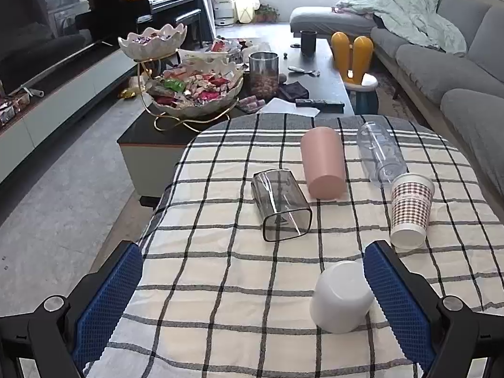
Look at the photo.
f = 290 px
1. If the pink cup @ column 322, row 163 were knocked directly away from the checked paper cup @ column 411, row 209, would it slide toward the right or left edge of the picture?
Left
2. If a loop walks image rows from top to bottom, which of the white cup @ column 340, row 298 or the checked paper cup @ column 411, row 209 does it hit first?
The checked paper cup
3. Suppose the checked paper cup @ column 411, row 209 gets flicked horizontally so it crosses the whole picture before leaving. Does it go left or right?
Left
